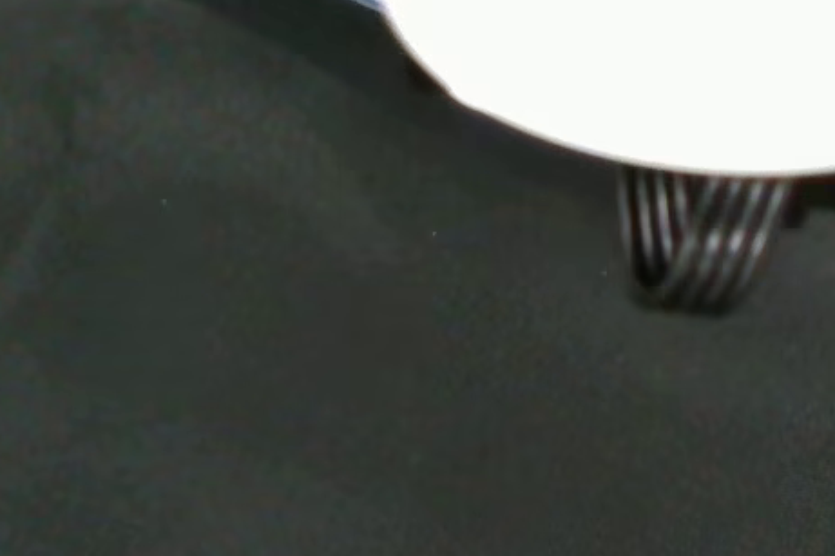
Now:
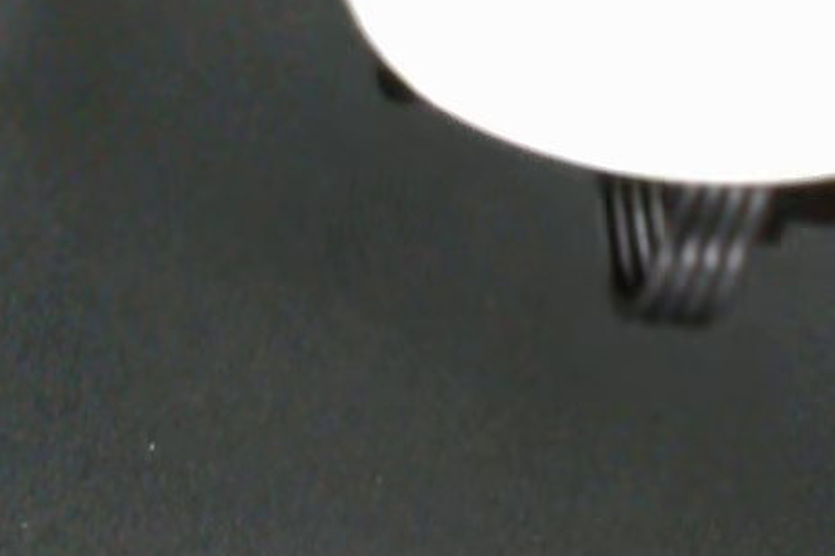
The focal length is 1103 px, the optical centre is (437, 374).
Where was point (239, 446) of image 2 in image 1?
out of view
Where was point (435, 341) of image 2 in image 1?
[371, 491]
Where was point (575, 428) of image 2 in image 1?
[488, 553]
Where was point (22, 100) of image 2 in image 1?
[32, 326]
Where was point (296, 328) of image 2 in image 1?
[258, 490]
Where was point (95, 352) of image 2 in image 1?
[94, 522]
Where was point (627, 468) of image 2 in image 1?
out of view
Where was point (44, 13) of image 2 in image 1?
[49, 259]
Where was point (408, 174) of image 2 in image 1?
[342, 361]
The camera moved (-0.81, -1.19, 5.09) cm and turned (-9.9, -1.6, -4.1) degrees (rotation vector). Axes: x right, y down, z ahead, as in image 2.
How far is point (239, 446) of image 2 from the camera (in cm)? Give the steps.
In image 1: out of view, so can't triangulate
Depth by eye ~ 20.8 cm
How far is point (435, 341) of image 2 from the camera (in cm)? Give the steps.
In image 1: (371, 491)
Lens distortion: small
Corrected for the turn = (371, 491) rotated by (9.9, 1.6, 4.1) degrees = (401, 296)
Disparity in y = 296 - 341 = -45 px
Pixels from centre = 296 - 374 = -78 px
Depth = (focal length * move down - pixels from centre * move ahead) / disparity = (1103 * (-1.19) - (-78) * 5.09) / (-45) = (-1312.57 - (-397.02)) / (-45) = -915.55 / (-45) = 20.3 cm
